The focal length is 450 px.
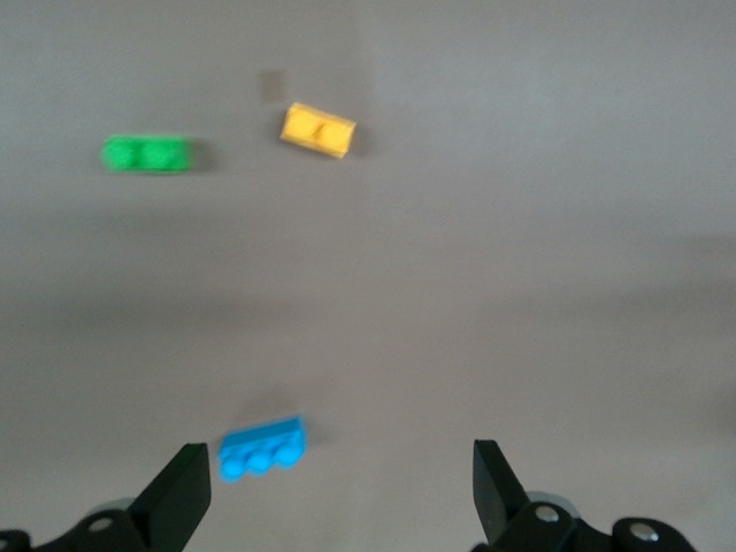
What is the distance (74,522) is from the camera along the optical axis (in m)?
0.55

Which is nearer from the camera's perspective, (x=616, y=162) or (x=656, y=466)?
(x=616, y=162)

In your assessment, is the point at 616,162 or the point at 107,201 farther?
the point at 616,162

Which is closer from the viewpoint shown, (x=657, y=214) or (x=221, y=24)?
(x=221, y=24)

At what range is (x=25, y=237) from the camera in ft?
1.50

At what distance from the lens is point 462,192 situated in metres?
0.50

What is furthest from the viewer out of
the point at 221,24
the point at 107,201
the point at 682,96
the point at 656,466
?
the point at 656,466

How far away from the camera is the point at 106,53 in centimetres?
42.1

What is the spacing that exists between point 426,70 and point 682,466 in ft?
2.14

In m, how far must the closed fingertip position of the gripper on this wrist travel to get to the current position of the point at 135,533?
0.08

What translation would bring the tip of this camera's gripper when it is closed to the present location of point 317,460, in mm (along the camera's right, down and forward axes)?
(-58, 168, 405)

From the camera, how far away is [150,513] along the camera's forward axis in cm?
11.3

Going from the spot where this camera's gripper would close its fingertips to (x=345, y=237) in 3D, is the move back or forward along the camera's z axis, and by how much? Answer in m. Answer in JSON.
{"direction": "forward", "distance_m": 0.331}

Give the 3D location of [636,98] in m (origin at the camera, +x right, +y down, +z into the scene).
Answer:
(0.294, -0.203, 0.490)

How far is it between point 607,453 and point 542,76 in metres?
0.51

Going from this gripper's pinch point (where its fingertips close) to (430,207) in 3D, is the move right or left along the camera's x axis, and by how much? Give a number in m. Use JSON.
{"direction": "right", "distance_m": 0.076}

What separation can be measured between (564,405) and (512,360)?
0.10 meters

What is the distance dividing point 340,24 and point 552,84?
0.760 feet

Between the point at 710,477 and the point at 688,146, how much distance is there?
0.49 metres

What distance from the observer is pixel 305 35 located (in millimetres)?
436

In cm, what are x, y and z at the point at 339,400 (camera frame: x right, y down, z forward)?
(-3.9, 14.8, 54.9)

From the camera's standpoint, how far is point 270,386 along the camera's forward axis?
53.4 cm

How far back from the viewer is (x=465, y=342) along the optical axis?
547 mm

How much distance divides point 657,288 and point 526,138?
0.855 ft

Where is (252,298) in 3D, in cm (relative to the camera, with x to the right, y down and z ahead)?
(-13.4, 2.0, 50.2)

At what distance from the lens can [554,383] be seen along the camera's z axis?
578 millimetres

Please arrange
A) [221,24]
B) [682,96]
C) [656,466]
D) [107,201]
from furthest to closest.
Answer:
[656,466] → [682,96] → [107,201] → [221,24]
